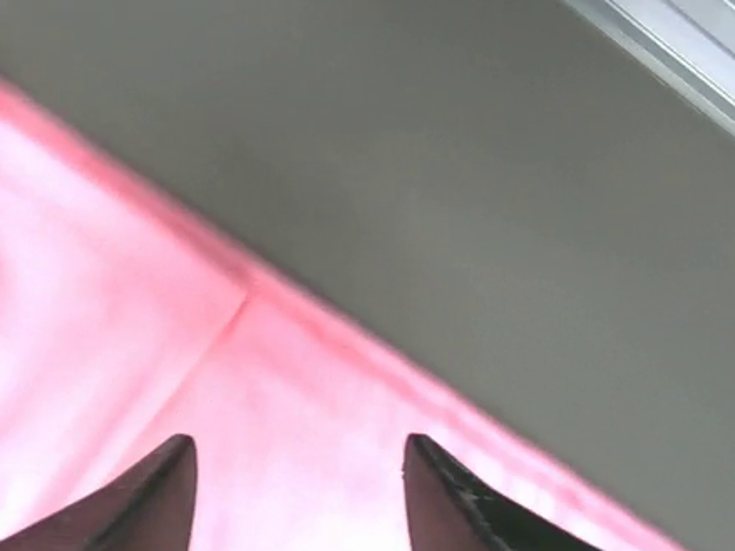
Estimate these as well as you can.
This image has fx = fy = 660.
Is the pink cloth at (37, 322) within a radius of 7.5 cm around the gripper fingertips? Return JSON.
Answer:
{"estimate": false}
